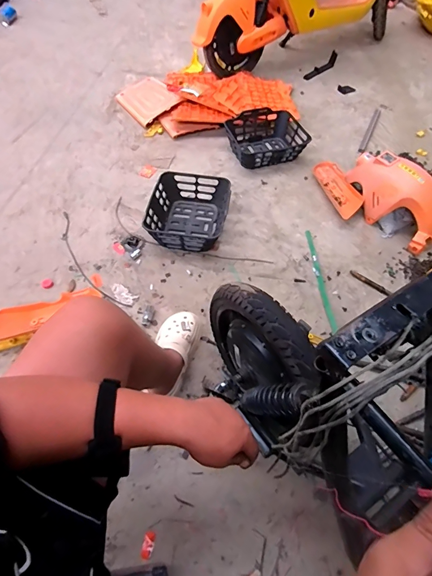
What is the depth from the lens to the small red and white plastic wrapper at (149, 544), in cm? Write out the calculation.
Edges: (151, 530), (144, 560)
Physical size across the line of sight: about 6.7 cm
Apparent size = sqrt((151 - 144)^2 + (560 - 530)^2) = 31 px
Focal length: about 350 px
Distance = focal length * physical size / apparent size = 350 * 6.7 / 31 = 75.6 cm
